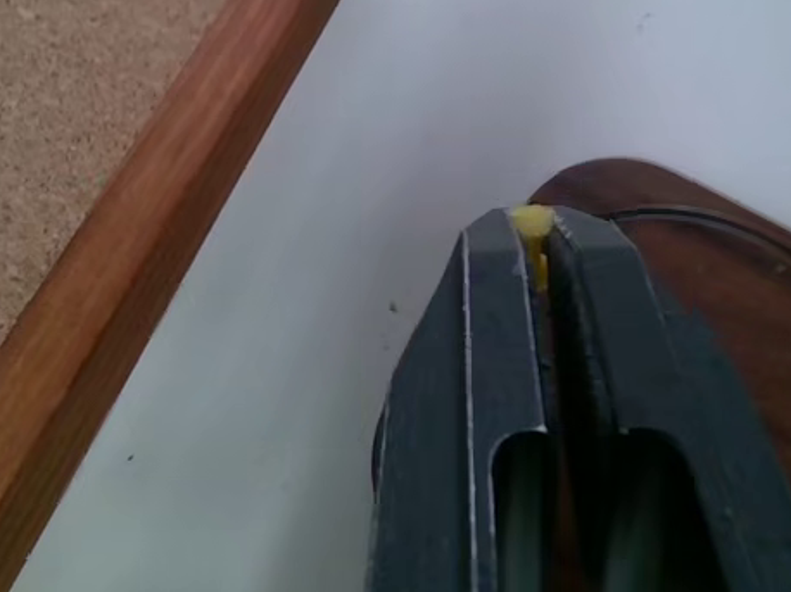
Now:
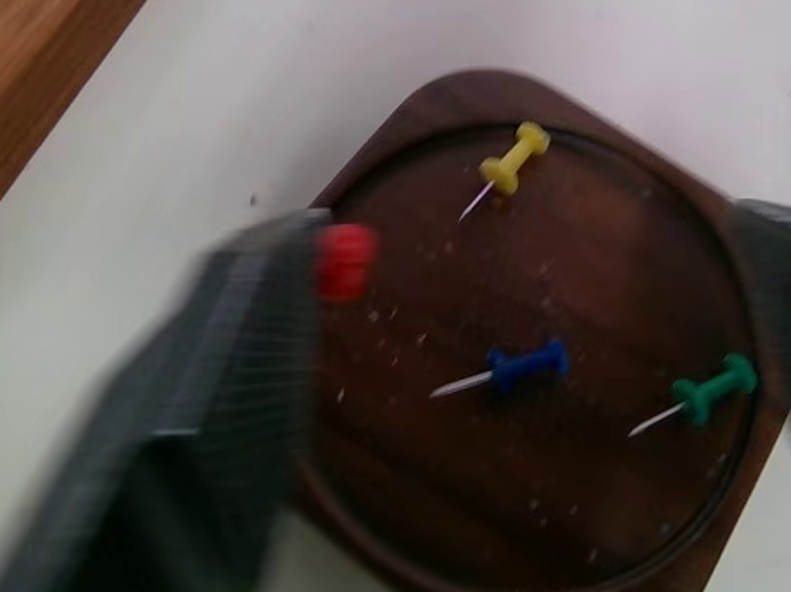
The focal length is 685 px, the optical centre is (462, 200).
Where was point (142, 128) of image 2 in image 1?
[285, 243]
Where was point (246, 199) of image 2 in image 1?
[386, 307]
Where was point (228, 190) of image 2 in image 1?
[372, 297]
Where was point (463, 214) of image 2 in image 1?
hidden
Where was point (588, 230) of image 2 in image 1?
[727, 312]
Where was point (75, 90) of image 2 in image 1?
[221, 212]
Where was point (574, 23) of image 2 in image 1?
[679, 104]
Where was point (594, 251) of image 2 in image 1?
[737, 332]
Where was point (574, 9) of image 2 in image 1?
[677, 91]
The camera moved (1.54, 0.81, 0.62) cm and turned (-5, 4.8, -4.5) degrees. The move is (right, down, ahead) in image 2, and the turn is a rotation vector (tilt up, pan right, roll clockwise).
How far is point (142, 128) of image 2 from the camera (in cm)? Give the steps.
In image 1: (285, 243)
Lens distortion: small
With the camera's turn undone = (285, 243) rotated by (5, -4.8, 4.5) degrees = (222, 167)
Shift in x = 222 − 142 = 80 px
Pixels from centre = 222 − 462 = -240 px
Depth = (focal length × move right − pixels from centre × move ahead) / shift = (685 × 1.54 − (-240) × 0.62) / 80 = (1054.9 − (-148.8)) / 80 = 1203.7 / 80 = 15.0 cm
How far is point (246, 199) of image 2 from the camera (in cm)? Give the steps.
In image 1: (386, 307)
Lens distortion: small
With the camera's turn undone = (386, 307) rotated by (5, -4.8, 4.5) degrees = (322, 239)
Shift in x = 322 − 246 = 76 px
Pixels from centre = 322 − 462 = -140 px
Depth = (focal length × move right − pixels from centre × move ahead) / shift = (685 × 1.54 − (-140) × 0.62) / 76 = (1054.9 − (-86.8)) / 76 = 1141.7 / 76 = 15.0 cm
